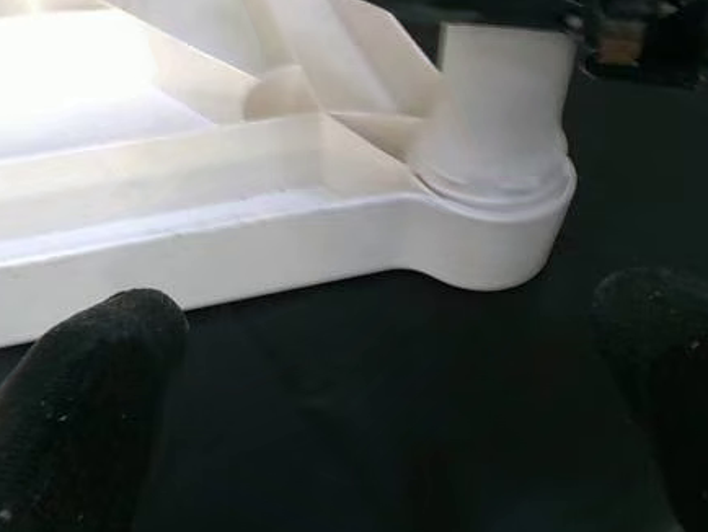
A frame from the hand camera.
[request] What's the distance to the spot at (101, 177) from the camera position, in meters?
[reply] approx. 0.206 meters
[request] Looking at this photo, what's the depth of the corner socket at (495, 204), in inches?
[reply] approx. 7.7 inches
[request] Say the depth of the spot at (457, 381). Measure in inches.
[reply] approx. 8.2 inches
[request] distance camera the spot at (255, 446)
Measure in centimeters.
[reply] approx. 19.0 centimeters
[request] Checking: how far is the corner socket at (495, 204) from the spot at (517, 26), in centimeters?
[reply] approx. 6.1 centimeters
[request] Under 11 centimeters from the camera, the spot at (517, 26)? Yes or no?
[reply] no
